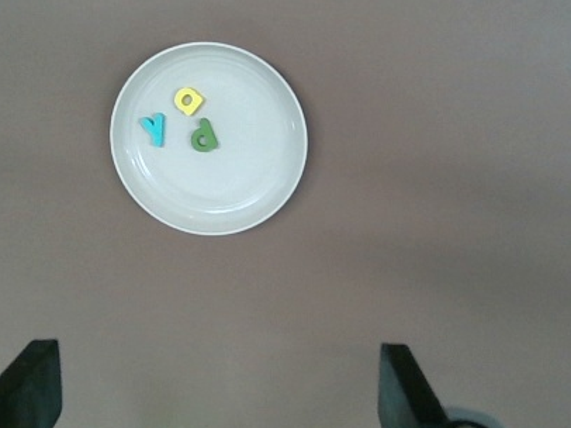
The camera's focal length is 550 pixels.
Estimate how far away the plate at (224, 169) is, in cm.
55.6
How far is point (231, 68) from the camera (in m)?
0.539
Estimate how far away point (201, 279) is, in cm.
61.2
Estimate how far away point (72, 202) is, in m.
0.599
